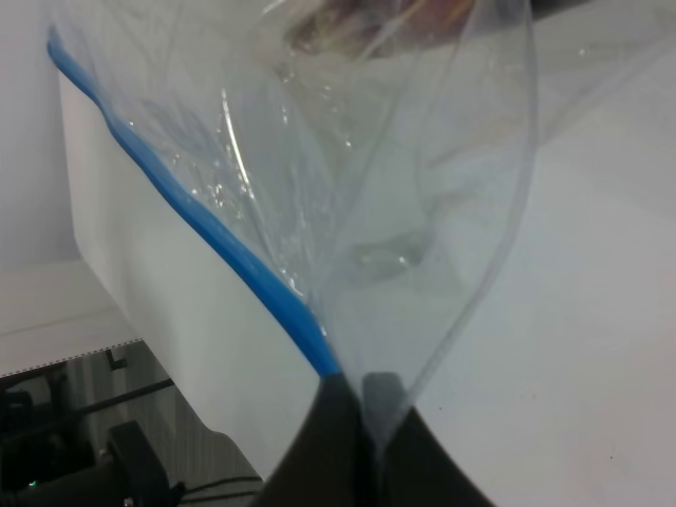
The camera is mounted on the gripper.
In this image, the depth of pixel [209, 288] is roughly 47 cm.
Pixel [45, 341] has a depth from the camera of 130 cm.
The range from the camera to pixel [108, 337] is 136 cm.
Between pixel [209, 288] and pixel [209, 61], the distance is 16 cm.
The estimated depth of pixel [60, 228] from the camera is 81 cm.
The real-world distance between pixel [108, 337] and pixel [524, 482] is approximately 124 cm.
Seen from the camera, of pixel [524, 482] and pixel [35, 294] the further one is pixel [35, 294].
Going straight from pixel [60, 228] to pixel [45, 341] covers 58 cm.
